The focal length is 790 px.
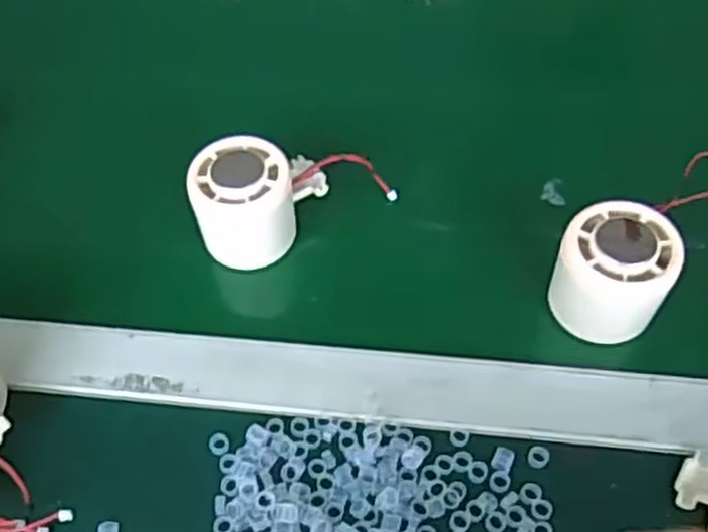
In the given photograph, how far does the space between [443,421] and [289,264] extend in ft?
0.503

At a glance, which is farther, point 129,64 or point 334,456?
point 129,64

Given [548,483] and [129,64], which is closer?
[548,483]

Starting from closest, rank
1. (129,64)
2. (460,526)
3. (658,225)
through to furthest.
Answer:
(460,526) < (658,225) < (129,64)

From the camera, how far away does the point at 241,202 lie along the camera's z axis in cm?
41.7

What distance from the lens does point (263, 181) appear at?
42.3 cm

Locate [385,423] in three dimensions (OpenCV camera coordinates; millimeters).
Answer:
(15, 80, 392)

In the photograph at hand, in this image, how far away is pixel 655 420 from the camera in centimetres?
39.7

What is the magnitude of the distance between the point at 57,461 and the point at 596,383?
278 millimetres

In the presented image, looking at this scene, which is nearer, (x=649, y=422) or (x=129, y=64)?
(x=649, y=422)

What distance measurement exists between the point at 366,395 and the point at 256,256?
0.102 m

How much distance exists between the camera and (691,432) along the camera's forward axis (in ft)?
1.280

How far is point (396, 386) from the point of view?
407 mm

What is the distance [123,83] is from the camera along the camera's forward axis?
80.4 centimetres

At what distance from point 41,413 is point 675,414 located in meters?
0.324

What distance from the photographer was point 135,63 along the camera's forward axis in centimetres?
80.6

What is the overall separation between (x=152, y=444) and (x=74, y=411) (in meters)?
0.050

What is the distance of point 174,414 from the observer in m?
0.395

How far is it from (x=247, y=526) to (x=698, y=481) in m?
0.212

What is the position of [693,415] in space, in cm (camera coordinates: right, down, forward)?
(16.8, 7.5, 39.4)

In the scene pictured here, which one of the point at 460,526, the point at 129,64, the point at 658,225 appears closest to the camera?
the point at 460,526

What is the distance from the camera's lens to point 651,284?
388 millimetres

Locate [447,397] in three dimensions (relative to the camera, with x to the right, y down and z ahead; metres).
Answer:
(0.048, 0.069, 0.406)
